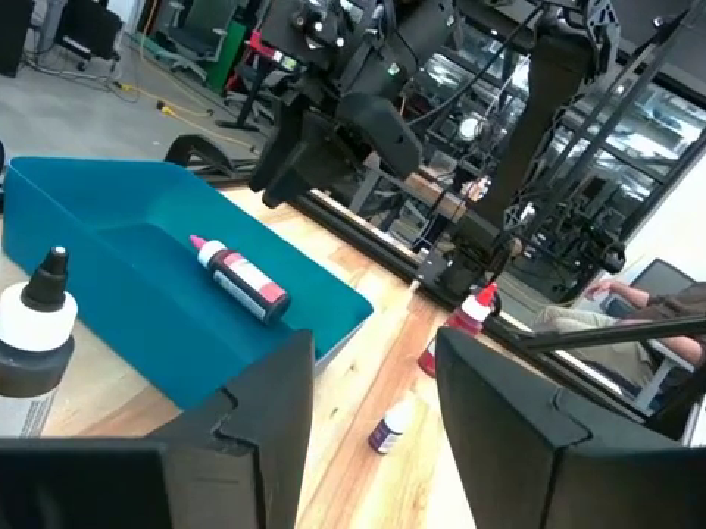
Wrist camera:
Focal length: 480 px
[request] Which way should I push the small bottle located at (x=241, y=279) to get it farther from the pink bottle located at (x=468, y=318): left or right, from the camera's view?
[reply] Left.
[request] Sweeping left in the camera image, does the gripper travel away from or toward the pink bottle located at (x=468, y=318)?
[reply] Away from.
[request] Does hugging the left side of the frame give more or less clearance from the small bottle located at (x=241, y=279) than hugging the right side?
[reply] Less.
